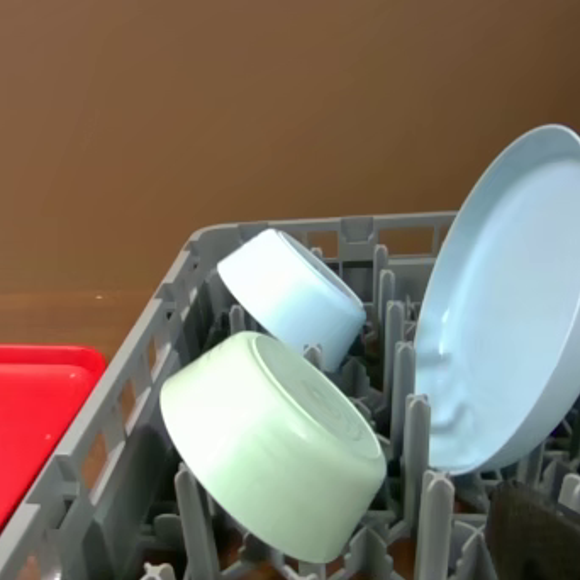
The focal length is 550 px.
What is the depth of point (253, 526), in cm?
22.2
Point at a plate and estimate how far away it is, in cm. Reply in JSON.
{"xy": [529, 290], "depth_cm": 30.1}
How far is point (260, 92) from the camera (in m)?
0.545
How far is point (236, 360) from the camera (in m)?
0.254
